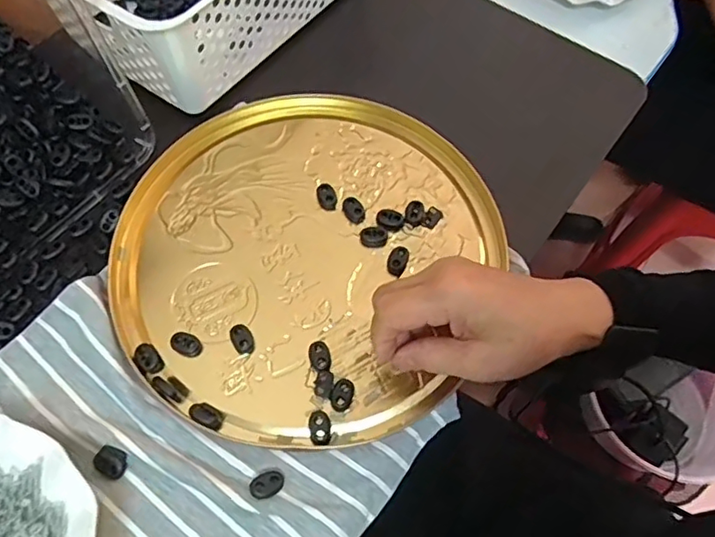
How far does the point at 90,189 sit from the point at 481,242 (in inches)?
12.69

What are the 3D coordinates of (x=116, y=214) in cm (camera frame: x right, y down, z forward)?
(-19.5, -4.4, 46.4)

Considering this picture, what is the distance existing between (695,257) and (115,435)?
1.33m

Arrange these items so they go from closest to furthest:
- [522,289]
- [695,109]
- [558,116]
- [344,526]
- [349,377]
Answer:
[522,289] < [344,526] < [349,377] < [558,116] < [695,109]

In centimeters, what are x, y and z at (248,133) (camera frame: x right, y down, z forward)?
(-9.5, -11.7, 49.7)

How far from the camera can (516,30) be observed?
1.994 feet

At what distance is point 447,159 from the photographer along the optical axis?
48.9cm

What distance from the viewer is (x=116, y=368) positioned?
398 mm

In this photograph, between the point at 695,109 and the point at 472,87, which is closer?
the point at 472,87

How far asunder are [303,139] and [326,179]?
4.8 centimetres

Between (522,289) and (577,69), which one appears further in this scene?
(577,69)

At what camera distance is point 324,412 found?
0.39 metres

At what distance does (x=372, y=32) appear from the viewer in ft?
2.33

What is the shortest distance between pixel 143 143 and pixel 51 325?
0.565 feet

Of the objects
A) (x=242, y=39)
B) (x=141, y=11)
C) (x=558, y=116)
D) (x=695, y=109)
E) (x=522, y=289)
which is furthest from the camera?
(x=695, y=109)

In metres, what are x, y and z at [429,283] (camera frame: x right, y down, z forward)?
(0.041, 0.008, 0.324)

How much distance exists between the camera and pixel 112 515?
36.4 cm

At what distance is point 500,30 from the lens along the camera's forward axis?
62.1 cm

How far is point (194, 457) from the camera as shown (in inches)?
15.03

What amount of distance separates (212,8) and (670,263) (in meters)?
1.25

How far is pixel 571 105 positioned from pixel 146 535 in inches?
23.52

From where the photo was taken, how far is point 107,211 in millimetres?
465

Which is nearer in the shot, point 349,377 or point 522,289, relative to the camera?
point 522,289
